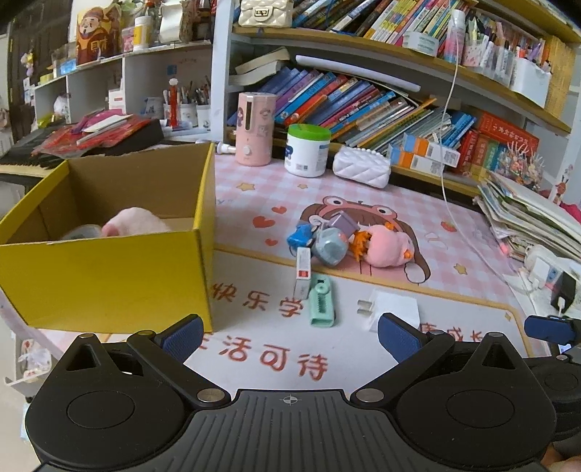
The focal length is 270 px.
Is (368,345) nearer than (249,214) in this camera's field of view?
Yes

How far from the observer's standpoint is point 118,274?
180mm

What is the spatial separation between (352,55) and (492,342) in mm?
731

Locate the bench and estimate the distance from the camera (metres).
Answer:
[254,349], 0.241 metres

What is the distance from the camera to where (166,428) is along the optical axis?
1.76 inches

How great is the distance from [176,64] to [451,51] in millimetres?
952

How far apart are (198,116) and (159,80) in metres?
0.279

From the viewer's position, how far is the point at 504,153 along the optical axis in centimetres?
51.7

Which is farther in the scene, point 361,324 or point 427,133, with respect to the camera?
point 427,133

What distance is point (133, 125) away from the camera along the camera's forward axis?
63.1 cm

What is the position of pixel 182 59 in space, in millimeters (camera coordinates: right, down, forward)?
(-425, -741, 794)

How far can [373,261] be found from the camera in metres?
0.342

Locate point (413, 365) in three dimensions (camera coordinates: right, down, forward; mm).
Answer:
(37, 35, 72)

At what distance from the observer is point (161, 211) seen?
14.88 inches

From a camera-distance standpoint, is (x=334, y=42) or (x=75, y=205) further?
(x=334, y=42)

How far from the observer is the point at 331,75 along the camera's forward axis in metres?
0.576

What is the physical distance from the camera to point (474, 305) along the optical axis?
312 mm

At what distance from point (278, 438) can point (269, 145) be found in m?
0.607
